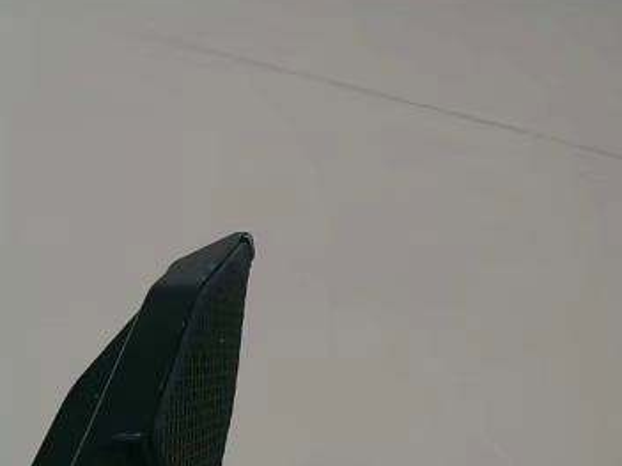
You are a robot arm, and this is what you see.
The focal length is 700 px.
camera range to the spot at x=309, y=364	26.1 centimetres
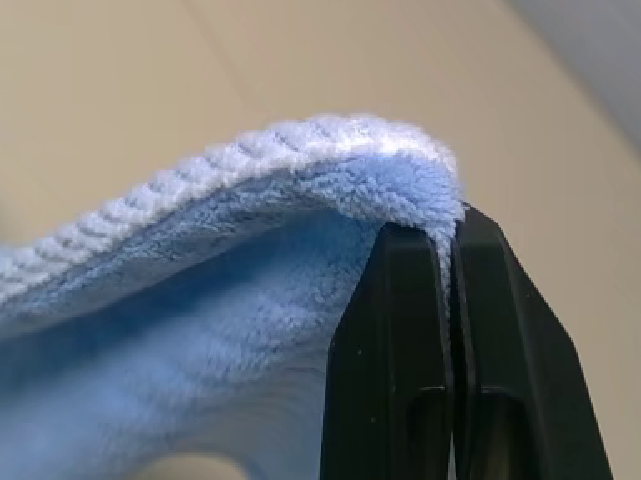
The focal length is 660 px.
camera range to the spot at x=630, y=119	117.9 centimetres
